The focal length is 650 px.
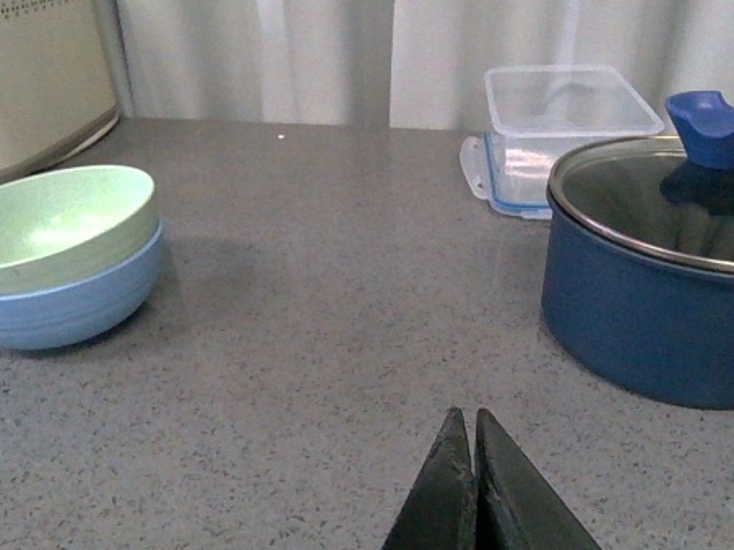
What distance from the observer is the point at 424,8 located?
0.660 metres

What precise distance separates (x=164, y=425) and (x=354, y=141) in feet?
1.419

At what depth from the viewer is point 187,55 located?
725mm

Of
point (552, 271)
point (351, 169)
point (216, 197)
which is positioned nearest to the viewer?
point (552, 271)

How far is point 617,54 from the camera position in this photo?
644 millimetres

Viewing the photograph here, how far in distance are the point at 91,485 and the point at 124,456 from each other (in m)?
0.020

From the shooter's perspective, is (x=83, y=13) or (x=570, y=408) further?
(x=83, y=13)

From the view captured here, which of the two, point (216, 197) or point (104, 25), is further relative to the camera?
point (104, 25)

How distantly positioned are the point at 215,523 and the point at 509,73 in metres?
0.552

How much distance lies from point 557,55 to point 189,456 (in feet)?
1.839

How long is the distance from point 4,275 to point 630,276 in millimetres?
303

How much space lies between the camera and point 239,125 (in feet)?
2.444

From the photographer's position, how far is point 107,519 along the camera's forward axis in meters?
0.276

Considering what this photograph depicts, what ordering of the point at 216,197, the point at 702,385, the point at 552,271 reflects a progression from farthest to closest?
the point at 216,197, the point at 552,271, the point at 702,385

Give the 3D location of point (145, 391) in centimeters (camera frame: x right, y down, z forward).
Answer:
(-11.7, 6.2, 34.8)

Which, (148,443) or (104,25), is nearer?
(148,443)

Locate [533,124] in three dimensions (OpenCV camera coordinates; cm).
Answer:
(17.7, -16.0, 68.0)

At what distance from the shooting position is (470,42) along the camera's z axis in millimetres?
678

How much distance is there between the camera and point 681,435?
306 millimetres

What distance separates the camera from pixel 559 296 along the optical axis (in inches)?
14.17

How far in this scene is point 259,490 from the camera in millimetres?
287

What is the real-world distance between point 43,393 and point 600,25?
0.585 metres

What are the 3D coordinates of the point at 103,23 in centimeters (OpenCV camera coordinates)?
(-28.6, -27.3, 71.4)
